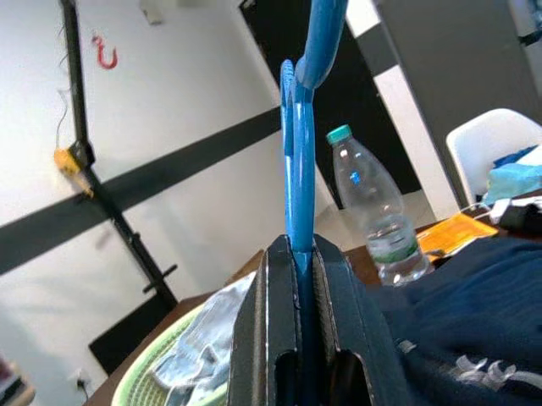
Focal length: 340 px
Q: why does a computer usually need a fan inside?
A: it moves hot air away so parts like the processor don't overheat.
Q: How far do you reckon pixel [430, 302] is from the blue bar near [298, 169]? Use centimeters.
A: ~26.5 centimeters
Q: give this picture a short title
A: gripper over a cluttered table
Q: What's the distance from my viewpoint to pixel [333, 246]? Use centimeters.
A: ~9.5 centimeters
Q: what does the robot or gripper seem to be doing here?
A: it seems to be holding or handling a glossy blue object above a cluttered table.
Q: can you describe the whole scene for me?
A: a dark gripper with something glossy and blue between its jaws is in the middle of a tilted view of a room. around it are a clear bottle with a teal cap, a light green basket with pale cloth in it, dark blue fabric and an orange packet. behind them are a white wall with a dark stripe and a white chair.
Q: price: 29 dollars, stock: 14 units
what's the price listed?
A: 29 dollars
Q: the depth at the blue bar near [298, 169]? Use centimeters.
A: ~9.6 centimeters
